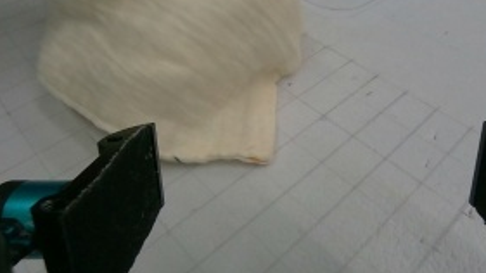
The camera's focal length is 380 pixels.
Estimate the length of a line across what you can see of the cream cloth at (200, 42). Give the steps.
Actual size ≈ 12.8 cm
Endpoints: (44, 42), (298, 42)
Apparent size = 298 - 44 = 254 px
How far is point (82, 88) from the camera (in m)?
0.179
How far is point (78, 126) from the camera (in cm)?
19.0
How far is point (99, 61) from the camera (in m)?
0.172
